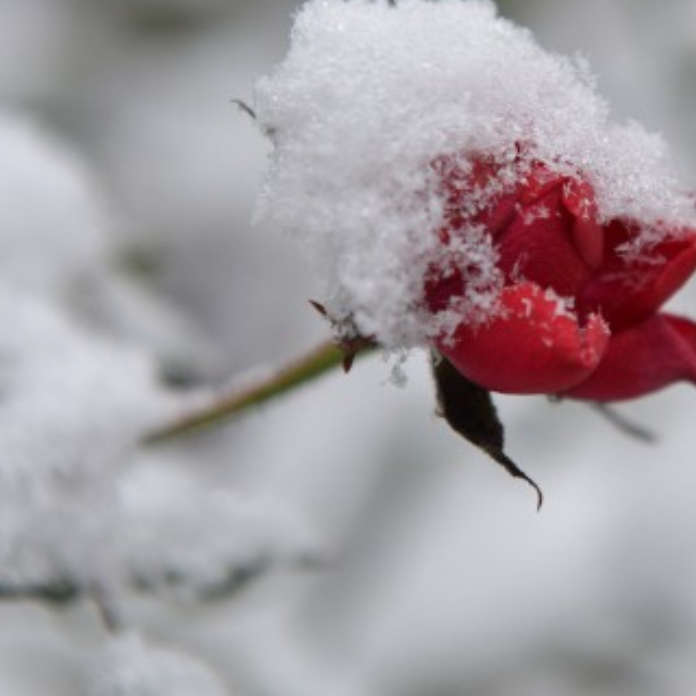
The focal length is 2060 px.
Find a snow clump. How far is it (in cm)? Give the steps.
Pixel: (416, 122)
Opposite edges: (272, 157), (660, 140)
Size in pixels = sqrt((660 - 272)^2 + (157 - 140)^2) = 388 px
True size ≈ 5.1 cm
Depth = focal length * true size / size in pixels = 2060 * 5.1 / 388 = 27.1 cm
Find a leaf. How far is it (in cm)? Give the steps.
Pixel: (473, 416)
Opposite edges: (431, 353), (540, 507)
Size in pixels = sqrt((540 - 431)^2 + (507 - 353)^2) = 189 px
True size ≈ 2.6 cm
Depth = focal length * true size / size in pixels = 2060 * 2.6 / 189 = 28.3 cm
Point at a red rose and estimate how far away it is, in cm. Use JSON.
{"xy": [568, 290], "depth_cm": 27.3}
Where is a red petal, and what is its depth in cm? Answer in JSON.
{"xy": [653, 359], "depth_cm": 28.4}
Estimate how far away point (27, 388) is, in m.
0.38
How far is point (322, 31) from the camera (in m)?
0.28
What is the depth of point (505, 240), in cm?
26.5
